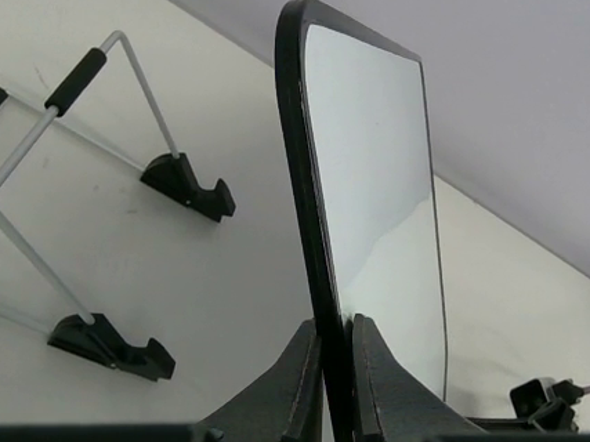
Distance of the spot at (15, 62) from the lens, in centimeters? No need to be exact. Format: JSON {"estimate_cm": 43}
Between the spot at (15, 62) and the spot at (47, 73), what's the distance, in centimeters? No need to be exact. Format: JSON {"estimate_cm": 2}
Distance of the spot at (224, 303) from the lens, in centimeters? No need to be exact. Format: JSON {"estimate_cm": 42}
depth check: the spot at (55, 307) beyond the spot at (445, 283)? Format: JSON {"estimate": false}
